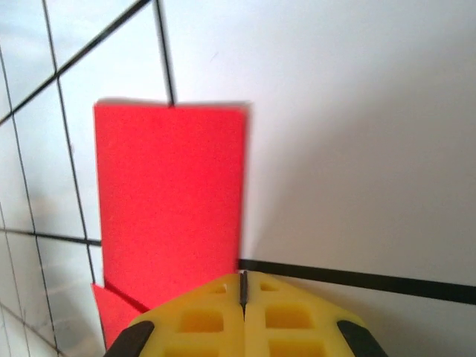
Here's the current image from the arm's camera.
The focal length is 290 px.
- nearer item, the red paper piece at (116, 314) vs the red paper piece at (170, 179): The red paper piece at (170, 179)
